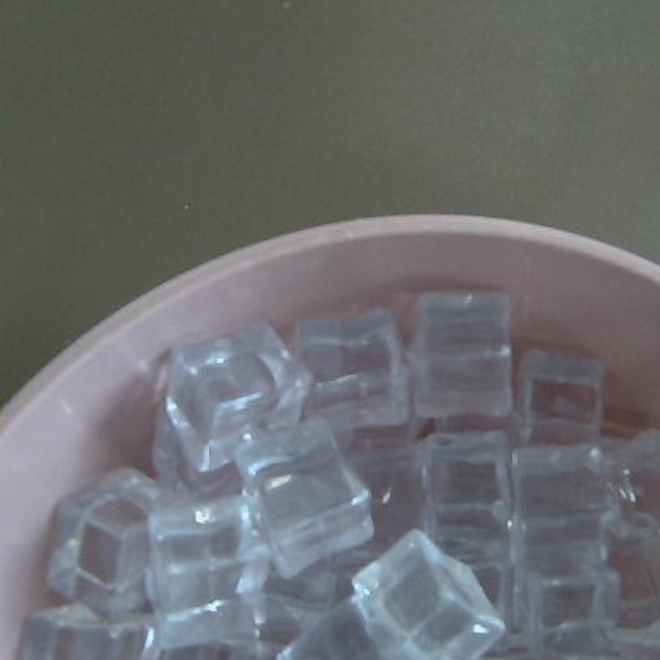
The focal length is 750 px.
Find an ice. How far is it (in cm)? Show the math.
Position in the image: (430, 617)
Opposite edges: (376, 560), (475, 659)
Apparent size = sqrt((475 - 376)^2 + (659 - 560)^2) = 140 px
True size ≈ 3.0 cm
Depth = focal length * true size / apparent size = 750 * 3.0 / 140 = 16.1 cm
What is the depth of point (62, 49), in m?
0.235
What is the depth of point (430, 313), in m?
0.168
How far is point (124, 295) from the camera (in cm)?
22.8
